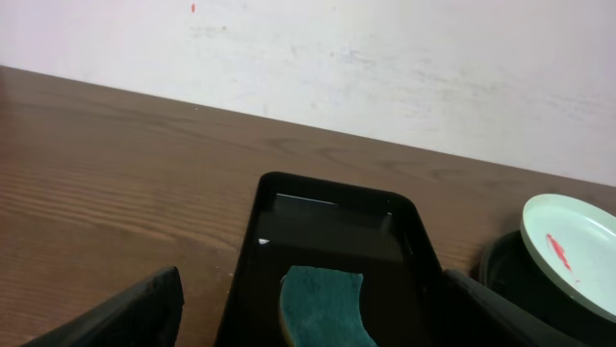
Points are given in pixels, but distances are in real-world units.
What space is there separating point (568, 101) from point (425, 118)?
0.265 meters

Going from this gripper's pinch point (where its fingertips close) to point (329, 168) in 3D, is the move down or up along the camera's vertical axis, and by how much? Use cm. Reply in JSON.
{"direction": "up", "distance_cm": 4.3}

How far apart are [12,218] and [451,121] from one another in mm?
650

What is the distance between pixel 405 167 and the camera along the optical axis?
548 millimetres

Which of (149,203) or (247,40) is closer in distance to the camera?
(149,203)

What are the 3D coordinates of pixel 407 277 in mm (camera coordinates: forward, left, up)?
(322, -99, -106)

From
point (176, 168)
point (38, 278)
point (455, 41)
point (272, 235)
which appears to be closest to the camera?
point (38, 278)

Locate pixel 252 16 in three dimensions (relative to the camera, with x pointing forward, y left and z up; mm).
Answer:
(514, 97, 259)

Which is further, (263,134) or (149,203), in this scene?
(263,134)

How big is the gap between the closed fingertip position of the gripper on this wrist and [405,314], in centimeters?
22.6

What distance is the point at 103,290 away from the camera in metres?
0.249

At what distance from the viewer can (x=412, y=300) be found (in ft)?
0.976

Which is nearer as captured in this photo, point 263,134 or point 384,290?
point 384,290

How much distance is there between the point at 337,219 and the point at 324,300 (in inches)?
5.12

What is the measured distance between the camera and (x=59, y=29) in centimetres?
52.5

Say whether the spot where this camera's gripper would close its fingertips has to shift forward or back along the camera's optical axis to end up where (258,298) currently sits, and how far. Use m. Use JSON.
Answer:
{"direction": "forward", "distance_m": 0.171}

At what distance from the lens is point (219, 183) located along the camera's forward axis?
39.9cm

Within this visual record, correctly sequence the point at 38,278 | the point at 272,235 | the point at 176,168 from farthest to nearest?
the point at 176,168 > the point at 272,235 > the point at 38,278

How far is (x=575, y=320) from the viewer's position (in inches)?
12.58

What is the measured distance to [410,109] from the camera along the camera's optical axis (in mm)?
593

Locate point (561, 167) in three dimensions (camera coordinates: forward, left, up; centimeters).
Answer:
(65.3, -52.8, 1.4)

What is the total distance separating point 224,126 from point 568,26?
0.601m

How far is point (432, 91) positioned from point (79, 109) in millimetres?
594

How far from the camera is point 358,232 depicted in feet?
1.188

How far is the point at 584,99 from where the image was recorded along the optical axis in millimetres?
579

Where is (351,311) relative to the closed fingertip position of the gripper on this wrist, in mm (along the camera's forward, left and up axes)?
(156, -34, -77)

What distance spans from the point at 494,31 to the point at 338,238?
45.3cm
